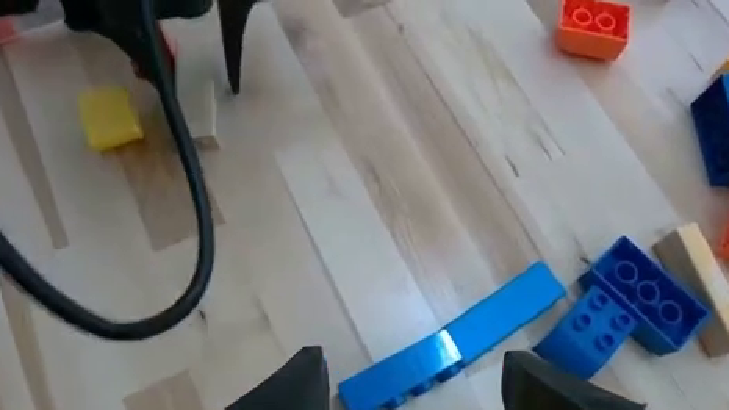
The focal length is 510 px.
Operator: Swinging the camera left or right: which one points it more away from the tan block located at x=728, y=335?
Robot: left
Operator: If the image is split into two equal columns numbered 0 and 1 from the left, which holds the tan block located at x=728, y=335, column 0 or column 1?
Robot: column 1
Operator: Nudge the blue block located at x=728, y=115 a little leftward in the picture: are the small yellow brick located at x=108, y=116 and the blue block located at x=728, y=115 then further apart or closer together?
Robot: closer together
Operator: If a sheet slid horizontally across the camera's lens and covered the small yellow brick located at x=108, y=116 before the blue block located at x=728, y=115, which side did it come in from, left or right?
Robot: left
